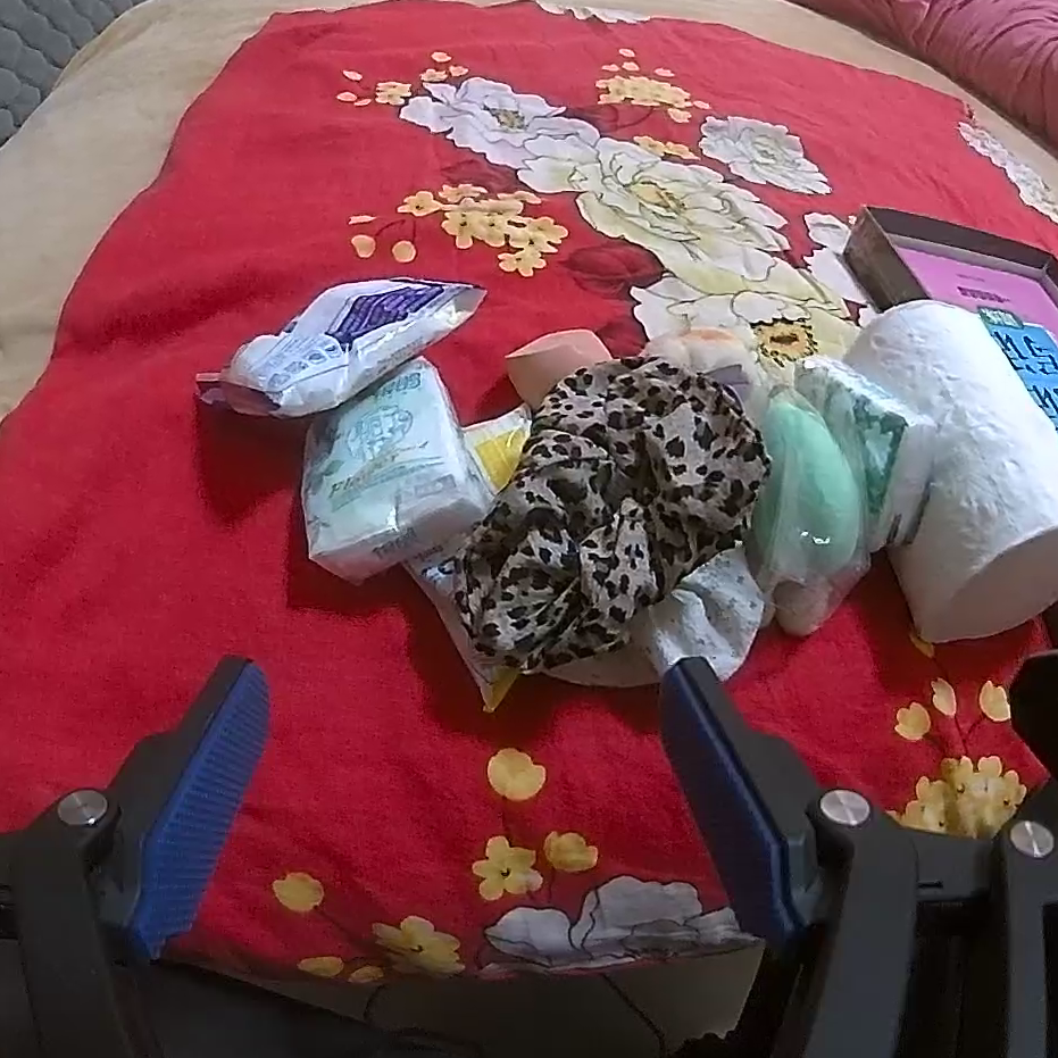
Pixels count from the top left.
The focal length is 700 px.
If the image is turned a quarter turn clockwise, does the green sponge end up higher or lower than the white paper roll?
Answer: Higher.
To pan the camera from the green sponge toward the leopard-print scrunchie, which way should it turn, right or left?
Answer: Left.
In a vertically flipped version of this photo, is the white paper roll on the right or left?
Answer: Right.
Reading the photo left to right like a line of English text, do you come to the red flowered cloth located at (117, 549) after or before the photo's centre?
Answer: Before.
